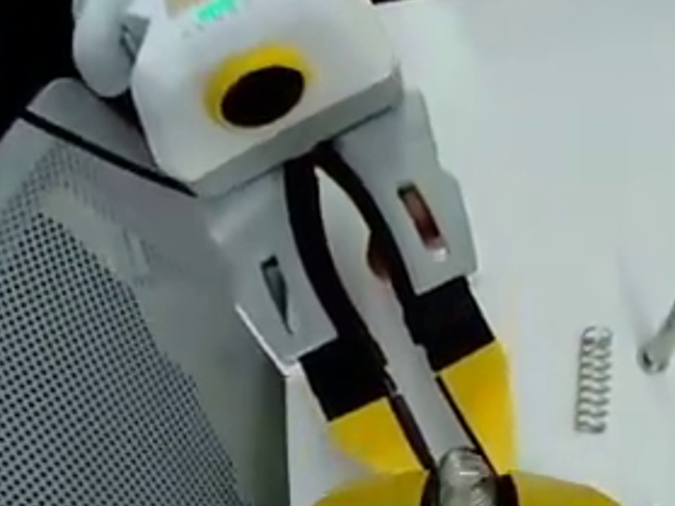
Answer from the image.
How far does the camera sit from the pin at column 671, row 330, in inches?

Estimated at 7.1 inches.

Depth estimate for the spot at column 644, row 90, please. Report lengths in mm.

About 325 millimetres.

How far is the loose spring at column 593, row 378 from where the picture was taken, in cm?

Roughly 22.2 centimetres from the viewpoint.

